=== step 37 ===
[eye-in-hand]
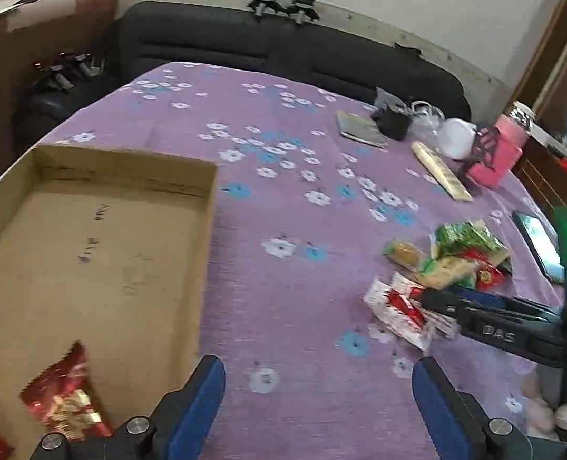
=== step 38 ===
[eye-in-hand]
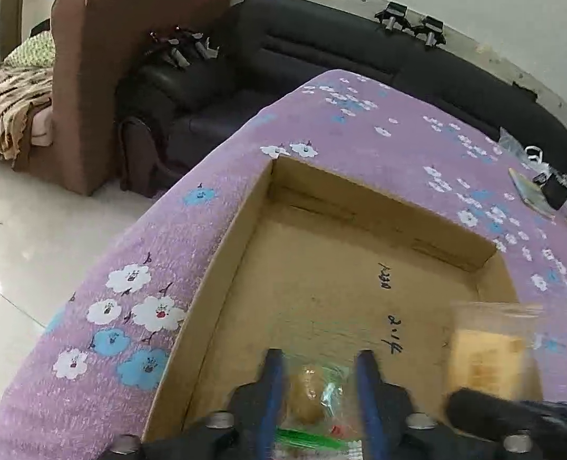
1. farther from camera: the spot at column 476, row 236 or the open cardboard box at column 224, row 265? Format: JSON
{"answer": "spot at column 476, row 236"}
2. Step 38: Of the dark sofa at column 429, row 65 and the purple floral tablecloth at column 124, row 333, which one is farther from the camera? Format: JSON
{"answer": "dark sofa"}
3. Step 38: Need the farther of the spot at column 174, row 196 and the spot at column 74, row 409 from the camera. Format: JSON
{"answer": "spot at column 174, row 196"}
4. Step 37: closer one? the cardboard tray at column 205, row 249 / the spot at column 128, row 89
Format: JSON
{"answer": "cardboard tray at column 205, row 249"}
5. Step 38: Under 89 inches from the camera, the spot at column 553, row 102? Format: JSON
{"answer": true}
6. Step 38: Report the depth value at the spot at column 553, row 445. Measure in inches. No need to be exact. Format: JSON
{"answer_in": 2}
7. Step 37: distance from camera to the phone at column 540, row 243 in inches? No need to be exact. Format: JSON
{"answer_in": 16}
